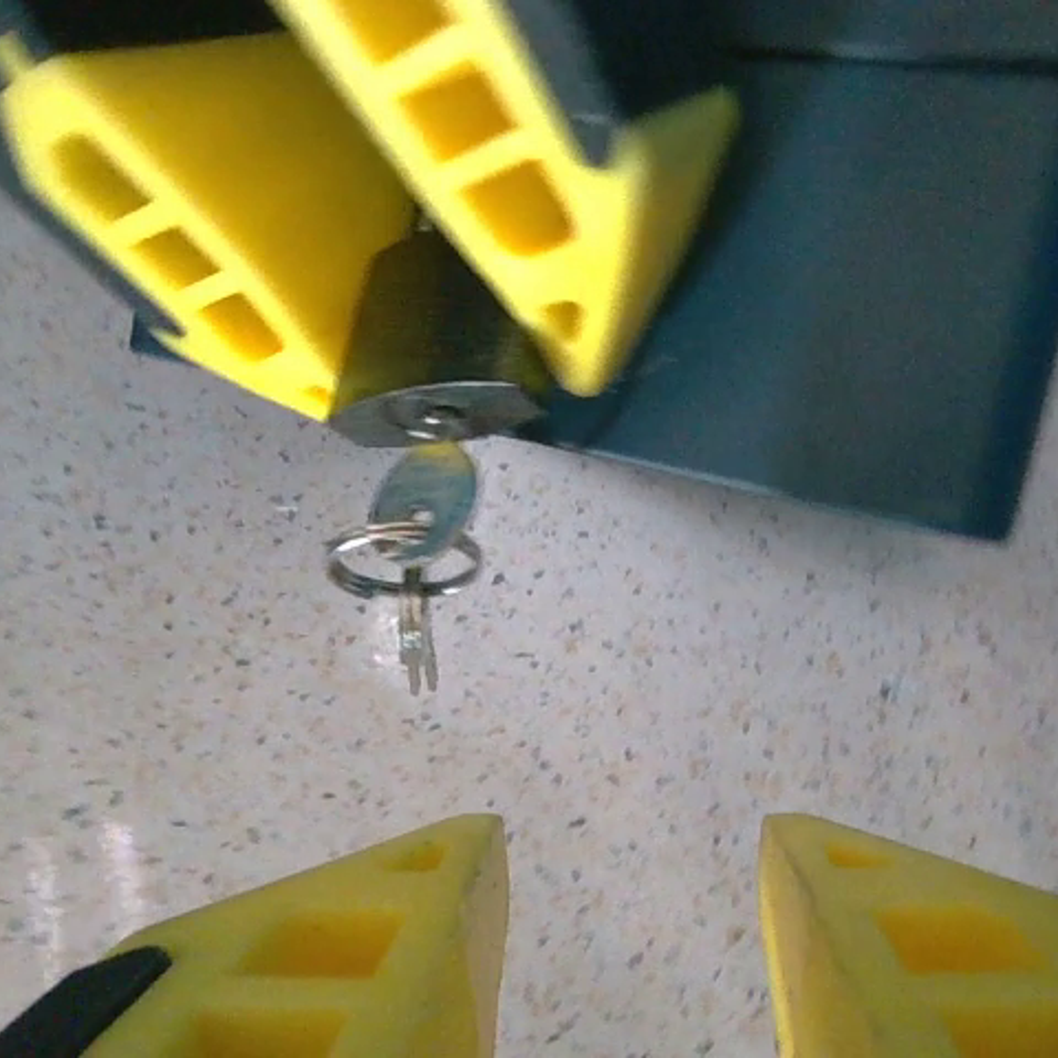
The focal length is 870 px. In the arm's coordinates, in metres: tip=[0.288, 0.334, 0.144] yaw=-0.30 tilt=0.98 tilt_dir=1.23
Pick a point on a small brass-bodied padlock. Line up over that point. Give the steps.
Small brass-bodied padlock: pixel (435, 336)
Going straight down, the gripper lands at: (603, 952)
Gap right in the image ≈ -0.025 m
Gap up in the image ≈ 0.061 m
Image right, in the arm's axes = (cos(yaw), sin(yaw)) = (cos(-0.30), sin(-0.30)) = (0.955, -0.296)
Image up, in the arm's axes = (-sin(yaw), cos(yaw)) = (0.296, 0.955)
Move = gap right × image right + gap up × image up = -0.025 × (0.955, -0.296) + 0.061 × (0.296, 0.955) = (-0.006, 0.066) m
New position = tip + move = (0.288, 0.334) + (-0.006, 0.066) = (0.282, 0.400) m
Distance to move = √((-0.006)² + 0.066²) = 0.066 m
Lined up before moving (within 0.02 m)? 0.066 ≥ 0.02, so no
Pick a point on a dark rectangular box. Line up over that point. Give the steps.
Dark rectangular box: pixel (902, 287)
Going straight down, the gripper lands at: (603, 952)
Gap right in the image ≈ 0.038 m
Gap up in the image ≈ 0.071 m
Image right, in the arm's axes = (cos(yaw), sin(yaw)) = (cos(-0.30), sin(-0.30)) = (0.955, -0.296)
Image up, in the arm's axes = (-sin(yaw), cos(yaw)) = (0.296, 0.955)
Move = gap right × image right + gap up × image up = 0.038 × (0.955, -0.296) + 0.071 × (0.296, 0.955) = (0.057, 0.057) m
New position = tip + move = (0.288, 0.334) + (0.057, 0.057) = (0.345, 0.391) m
Distance to move = √(0.057² + 0.057²) = 0.081 m
Lined up before moving (within 0.02 m)? 0.081 ≥ 0.02, so no
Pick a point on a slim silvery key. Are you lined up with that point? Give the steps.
Slim silvery key: pixel (424, 486)
Going straight down, the gripper lands at: (603, 952)
Gap right in the image ≈ -0.029 m
Gap up in the image ≈ 0.052 m
Image right, in the arm's axes = (cos(yaw), sin(yaw)) = (cos(-0.30), sin(-0.30)) = (0.955, -0.296)
Image up, in the arm's axes = (-sin(yaw), cos(yaw)) = (0.296, 0.955)
Move = gap right × image right + gap up × image up = -0.029 × (0.955, -0.296) + 0.052 × (0.296, 0.955) = (-0.012, 0.058) m
New position = tip + move = (0.288, 0.334) + (-0.012, 0.058) = (0.276, 0.392) m
Distance to move = √((-0.012)² + 0.058²) = 0.059 m
Lined up (within 0.02 m)? 0.059 ≥ 0.02, so no
